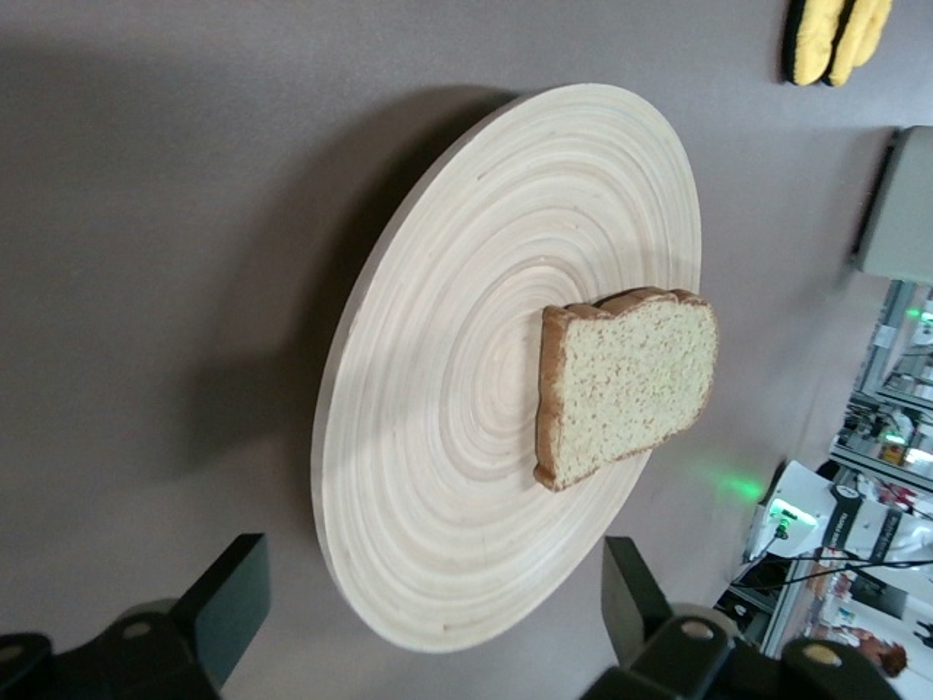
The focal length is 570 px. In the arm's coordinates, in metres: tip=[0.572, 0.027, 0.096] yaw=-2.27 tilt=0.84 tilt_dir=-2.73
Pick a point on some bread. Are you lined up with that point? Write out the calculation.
Bread: pixel (627, 382)
Where the gripper would land if lowered straight down: (324, 484)
Gap right in the picture ≈ 0.216 m
Gap up in the picture ≈ -0.042 m (measured in the arm's xy plane; from this camera angle, the point appears above the landing spot)
Picture right, in the arm's axes = (cos(yaw), sin(yaw)) = (cos(-2.27), sin(-2.27)) = (-0.644, -0.765)
Picture up, in the arm's axes = (-sin(yaw), cos(yaw)) = (0.765, -0.644)
Move = gap right × picture right + gap up × picture up = 0.216 × (-0.644, -0.765) + (-0.042) × (0.765, -0.644) = (-0.171, -0.138) m
Goal = tip + move = (0.572, 0.027) + (-0.171, -0.138) = (0.401, -0.111) m
Length of the move = √((-0.171)² + (-0.138)²) = 0.220 m
Lined up (within 0.02 m)? 0.220 ≥ 0.02, so no
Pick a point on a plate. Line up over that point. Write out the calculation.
Plate: pixel (423, 452)
Where the gripper would land if lowered straight down: (324, 484)
Gap right in the picture ≈ 0.067 m
Gap up in the picture ≈ -0.032 m (measured in the arm's xy plane; from this camera angle, the point appears above the landing spot)
Picture right, in the arm's axes = (cos(yaw), sin(yaw)) = (cos(-2.27), sin(-2.27)) = (-0.644, -0.765)
Picture up, in the arm's axes = (-sin(yaw), cos(yaw)) = (0.765, -0.644)
Move = gap right × picture right + gap up × picture up = 0.067 × (-0.644, -0.765) + (-0.032) × (0.765, -0.644) = (-0.068, -0.031) m
Goal = tip + move = (0.572, 0.027) + (-0.068, -0.031) = (0.504, -0.004) m
Length of the move = √((-0.068)² + (-0.031)²) = 0.075 m
Already lined up (within 0.02 m)? 0.075 ≥ 0.02, so no
